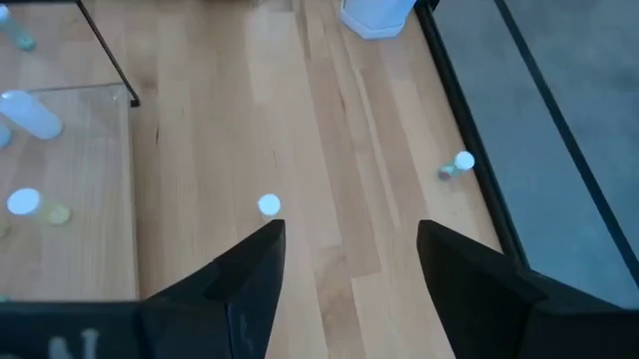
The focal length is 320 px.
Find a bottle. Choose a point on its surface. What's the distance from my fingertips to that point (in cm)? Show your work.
Where the fingertips would meet: at (349, 232), depth: about 10.9 cm
Bottle: at (23, 109), depth: about 34.8 cm
Forward = object depth - fingertip depth = 34.8 - 10.9 = 23.9 cm
Right of the fingertips: about -33.4 cm
Down from the fingertips: about -9.4 cm
Distance = sqrt(forward^2 + right^2 + down^2) = sqrt(23.9^2 + (-33.4)^2 + (-9.4)^2) = 42.1 cm
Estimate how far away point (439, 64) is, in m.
0.587
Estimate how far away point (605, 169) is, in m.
1.698
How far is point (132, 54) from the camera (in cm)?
50.8
